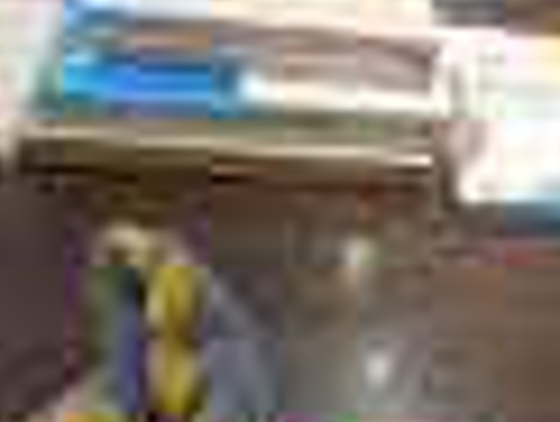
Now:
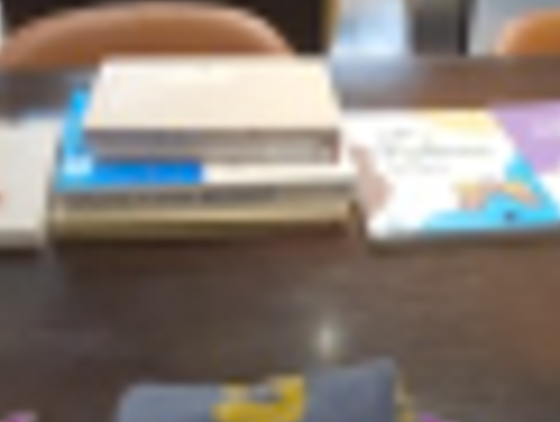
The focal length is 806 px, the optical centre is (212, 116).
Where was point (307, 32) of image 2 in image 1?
out of view
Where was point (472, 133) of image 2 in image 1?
out of view
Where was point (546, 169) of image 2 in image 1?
out of view
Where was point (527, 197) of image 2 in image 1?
out of view
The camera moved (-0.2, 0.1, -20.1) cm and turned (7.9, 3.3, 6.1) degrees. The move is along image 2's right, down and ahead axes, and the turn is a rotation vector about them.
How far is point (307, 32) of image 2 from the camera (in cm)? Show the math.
In image 1: out of view, so can't triangulate
Depth: about 183.2 cm
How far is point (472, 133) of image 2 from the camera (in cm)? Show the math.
In image 1: out of view, so can't triangulate
Depth: about 84.1 cm
